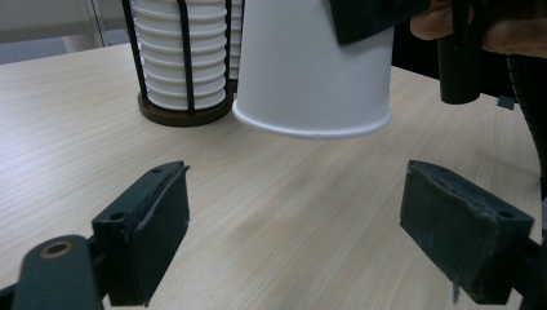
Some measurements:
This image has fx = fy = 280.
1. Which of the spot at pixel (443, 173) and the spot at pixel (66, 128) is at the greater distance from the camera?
spot at pixel (66, 128)
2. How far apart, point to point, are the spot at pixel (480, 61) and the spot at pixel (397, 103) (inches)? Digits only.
7.5
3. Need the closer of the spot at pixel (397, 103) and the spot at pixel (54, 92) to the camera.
spot at pixel (54, 92)
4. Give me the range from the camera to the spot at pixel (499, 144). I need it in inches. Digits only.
12.3
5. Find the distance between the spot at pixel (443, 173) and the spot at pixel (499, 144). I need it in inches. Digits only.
11.9
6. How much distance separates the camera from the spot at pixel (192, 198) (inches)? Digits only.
8.2
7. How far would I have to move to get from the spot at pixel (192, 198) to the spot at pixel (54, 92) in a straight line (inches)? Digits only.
9.0
